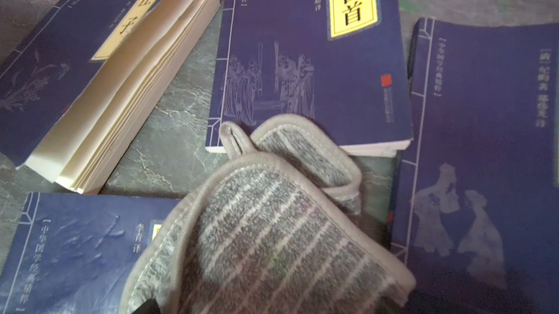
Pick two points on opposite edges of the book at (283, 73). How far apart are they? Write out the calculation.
Physical span: about 13.3 cm
Opposite edges: (215, 72), (407, 76)
Span in pixels = sqrt((407 - 215)^2 + (76 - 72)^2) = 192 px
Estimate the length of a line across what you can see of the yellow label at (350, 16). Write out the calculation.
Physical span: about 3.3 cm
Opposite edges: (329, 17), (377, 15)
Span in pixels = sqrt((377 - 329)^2 + (17 - 15)^2) = 48 px
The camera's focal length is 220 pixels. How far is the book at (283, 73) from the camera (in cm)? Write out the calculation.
Distance = focal length * physical span / span in pixels = 220 * 13.3 / 192 = 15.2 cm
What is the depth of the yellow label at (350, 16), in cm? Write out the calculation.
Distance = focal length * physical span / span in pixels = 220 * 3.3 / 48 = 15.1 cm
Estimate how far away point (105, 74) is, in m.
0.14
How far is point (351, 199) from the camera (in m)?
0.13
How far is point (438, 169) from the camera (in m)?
0.14
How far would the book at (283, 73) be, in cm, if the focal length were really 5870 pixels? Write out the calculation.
Distance = focal length * physical span / span in pixels = 5870 * 13.3 / 192 = 406.6 cm
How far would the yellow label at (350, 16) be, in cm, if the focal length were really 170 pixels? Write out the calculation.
Distance = focal length * physical span / span in pixels = 170 * 3.3 / 48 = 11.7 cm
